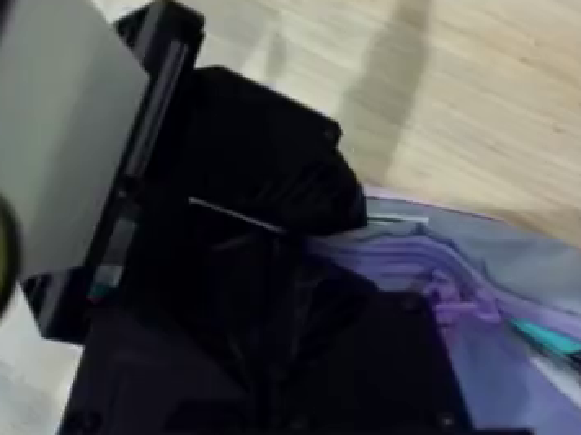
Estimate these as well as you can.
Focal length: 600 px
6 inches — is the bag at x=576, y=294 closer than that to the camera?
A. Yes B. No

B.

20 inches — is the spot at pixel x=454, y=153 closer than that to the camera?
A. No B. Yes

B.

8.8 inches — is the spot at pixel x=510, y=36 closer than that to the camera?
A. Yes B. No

B.

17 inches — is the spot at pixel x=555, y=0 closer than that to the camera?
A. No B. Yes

B.

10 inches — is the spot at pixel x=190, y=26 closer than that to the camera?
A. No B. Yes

B.

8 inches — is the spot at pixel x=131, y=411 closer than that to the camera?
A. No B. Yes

B.

